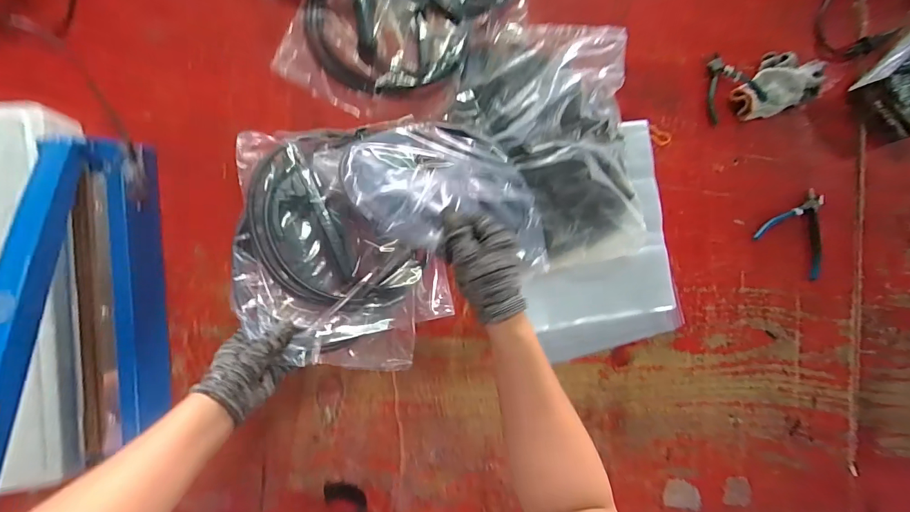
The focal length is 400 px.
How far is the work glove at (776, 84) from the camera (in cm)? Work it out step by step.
Edges: (730, 102), (826, 63)
Actual span ≈ 16.9 cm
Apparent span = √((826 - 730)² + (102 - 63)²) = 104 px
Distance from the camera = focal length · actual span / apparent span = 400 · 16.9 / 104 = 65.0 cm
